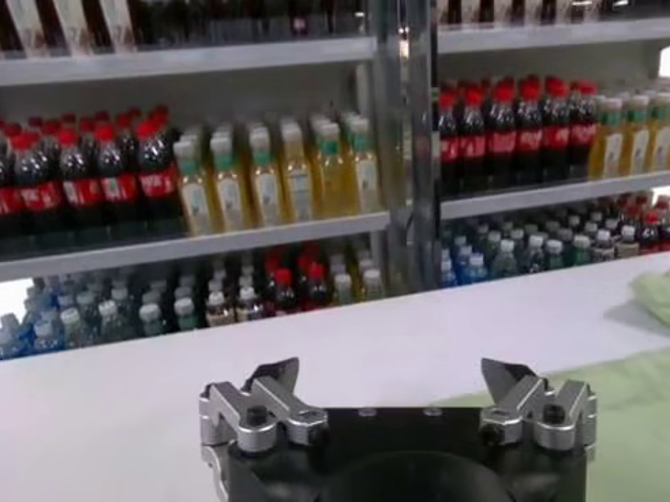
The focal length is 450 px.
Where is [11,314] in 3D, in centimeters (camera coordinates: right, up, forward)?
(-71.0, -14.0, 102.8)

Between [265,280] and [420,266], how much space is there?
0.383 m

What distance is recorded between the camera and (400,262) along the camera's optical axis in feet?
3.335

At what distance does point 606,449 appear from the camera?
10.96 inches

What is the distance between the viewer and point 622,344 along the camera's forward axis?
37.3 cm

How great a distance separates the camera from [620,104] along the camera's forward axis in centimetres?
103.2

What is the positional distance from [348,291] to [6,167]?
72.0 centimetres

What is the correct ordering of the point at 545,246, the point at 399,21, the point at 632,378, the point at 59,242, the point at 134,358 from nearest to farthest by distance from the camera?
1. the point at 632,378
2. the point at 134,358
3. the point at 399,21
4. the point at 59,242
5. the point at 545,246

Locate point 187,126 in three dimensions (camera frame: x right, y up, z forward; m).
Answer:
(-0.381, 0.324, 1.200)

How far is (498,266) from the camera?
1.107 metres

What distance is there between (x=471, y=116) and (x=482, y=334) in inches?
28.30

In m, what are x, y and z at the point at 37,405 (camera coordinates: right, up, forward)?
(-0.242, -0.126, 0.379)

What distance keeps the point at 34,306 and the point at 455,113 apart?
107.0 centimetres

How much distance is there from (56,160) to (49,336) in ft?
1.230

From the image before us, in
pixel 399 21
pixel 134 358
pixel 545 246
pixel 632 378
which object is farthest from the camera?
pixel 545 246

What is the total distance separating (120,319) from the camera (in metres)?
1.002

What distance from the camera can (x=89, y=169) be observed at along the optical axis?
0.904 m

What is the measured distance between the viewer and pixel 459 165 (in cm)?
102.9

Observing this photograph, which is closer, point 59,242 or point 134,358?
point 134,358

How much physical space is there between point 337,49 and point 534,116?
1.560 ft

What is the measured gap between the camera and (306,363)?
396 millimetres

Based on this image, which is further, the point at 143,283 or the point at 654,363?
the point at 143,283

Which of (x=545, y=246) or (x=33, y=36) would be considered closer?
(x=33, y=36)
